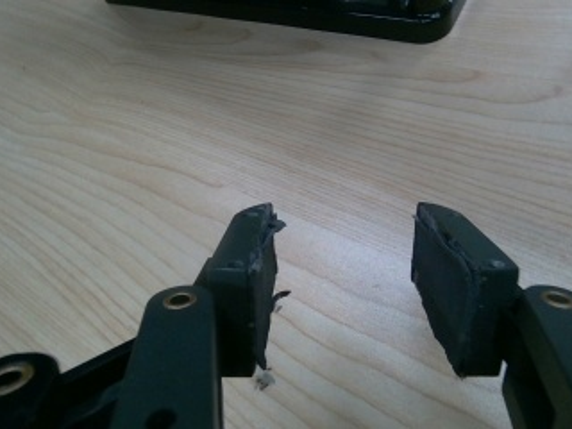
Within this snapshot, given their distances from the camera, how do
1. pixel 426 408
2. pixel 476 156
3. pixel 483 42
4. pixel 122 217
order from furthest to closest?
pixel 122 217 → pixel 483 42 → pixel 476 156 → pixel 426 408

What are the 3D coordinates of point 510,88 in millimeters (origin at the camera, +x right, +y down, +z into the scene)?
(96, -54, 159)

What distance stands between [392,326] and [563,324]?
0.078 metres

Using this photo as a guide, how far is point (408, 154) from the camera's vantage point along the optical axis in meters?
0.162

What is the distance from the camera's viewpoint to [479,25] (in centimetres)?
18.0

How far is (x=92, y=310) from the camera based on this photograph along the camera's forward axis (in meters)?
0.180

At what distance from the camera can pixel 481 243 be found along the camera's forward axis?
7.5 centimetres

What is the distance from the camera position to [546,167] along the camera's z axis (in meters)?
0.140

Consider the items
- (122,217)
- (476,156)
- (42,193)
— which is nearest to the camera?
(476,156)

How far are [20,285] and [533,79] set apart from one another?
0.850ft

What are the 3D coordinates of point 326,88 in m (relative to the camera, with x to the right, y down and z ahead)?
(0.020, -0.063, 0.194)

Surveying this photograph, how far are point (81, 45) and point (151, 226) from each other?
0.184 m

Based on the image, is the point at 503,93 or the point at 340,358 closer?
the point at 340,358

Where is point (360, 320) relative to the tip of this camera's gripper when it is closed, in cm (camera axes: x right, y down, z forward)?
(1.0, 3.2, 2.7)

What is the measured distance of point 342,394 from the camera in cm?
13.0

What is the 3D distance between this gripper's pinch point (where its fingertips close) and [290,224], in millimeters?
56

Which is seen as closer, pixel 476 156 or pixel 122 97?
pixel 476 156

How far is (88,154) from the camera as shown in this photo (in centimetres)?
23.2

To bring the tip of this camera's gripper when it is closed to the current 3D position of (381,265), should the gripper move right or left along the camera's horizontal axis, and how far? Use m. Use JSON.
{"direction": "right", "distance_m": 0.019}

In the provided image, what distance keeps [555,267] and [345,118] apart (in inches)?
4.15

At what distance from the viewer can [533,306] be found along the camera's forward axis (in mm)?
63

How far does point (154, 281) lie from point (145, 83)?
0.134 metres

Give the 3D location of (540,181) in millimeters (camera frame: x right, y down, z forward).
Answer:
(95, -12, 138)

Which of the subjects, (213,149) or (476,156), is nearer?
(476,156)

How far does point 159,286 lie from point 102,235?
49mm

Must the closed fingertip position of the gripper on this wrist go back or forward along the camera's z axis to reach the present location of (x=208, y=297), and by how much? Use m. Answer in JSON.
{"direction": "back", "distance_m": 0.040}

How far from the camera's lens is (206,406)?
5.0 cm
